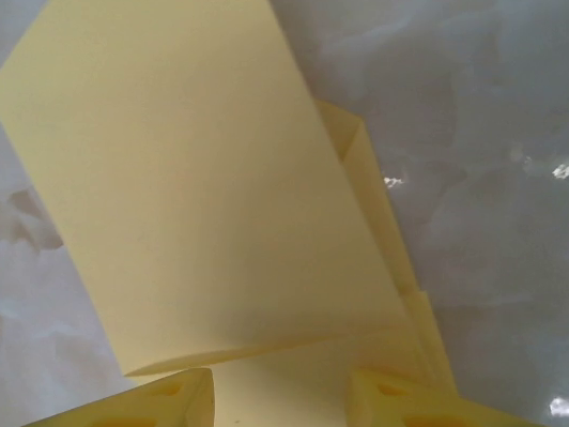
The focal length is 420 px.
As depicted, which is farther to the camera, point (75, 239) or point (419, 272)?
point (75, 239)

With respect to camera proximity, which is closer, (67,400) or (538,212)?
(538,212)

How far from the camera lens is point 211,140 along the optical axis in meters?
0.10

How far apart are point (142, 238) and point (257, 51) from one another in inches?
2.31

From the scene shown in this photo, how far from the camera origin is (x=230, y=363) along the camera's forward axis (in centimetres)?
11.2

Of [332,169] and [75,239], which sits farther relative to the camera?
[75,239]

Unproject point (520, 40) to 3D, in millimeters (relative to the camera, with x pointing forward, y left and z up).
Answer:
(86, -48, 35)

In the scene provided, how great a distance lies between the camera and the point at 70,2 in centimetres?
11.4

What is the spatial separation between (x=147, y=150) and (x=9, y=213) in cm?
6.3

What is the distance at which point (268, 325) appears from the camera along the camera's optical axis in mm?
106

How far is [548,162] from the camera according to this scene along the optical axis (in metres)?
0.09

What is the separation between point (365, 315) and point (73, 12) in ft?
0.36

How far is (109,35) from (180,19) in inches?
0.87

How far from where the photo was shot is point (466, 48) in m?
0.09

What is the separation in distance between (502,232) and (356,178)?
0.03 metres

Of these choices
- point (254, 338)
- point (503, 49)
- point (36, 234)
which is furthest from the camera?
point (36, 234)

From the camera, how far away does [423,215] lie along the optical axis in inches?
3.78

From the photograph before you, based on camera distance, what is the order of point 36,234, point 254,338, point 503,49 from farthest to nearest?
point 36,234 → point 254,338 → point 503,49

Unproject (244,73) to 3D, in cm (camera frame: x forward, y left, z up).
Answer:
(10.0, 0.9, 3.3)

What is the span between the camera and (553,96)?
86 mm

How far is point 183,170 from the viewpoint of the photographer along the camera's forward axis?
0.359 feet

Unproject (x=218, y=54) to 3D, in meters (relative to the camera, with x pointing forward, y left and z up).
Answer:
(0.102, 0.016, 0.038)

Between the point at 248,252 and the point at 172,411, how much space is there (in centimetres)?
4.4
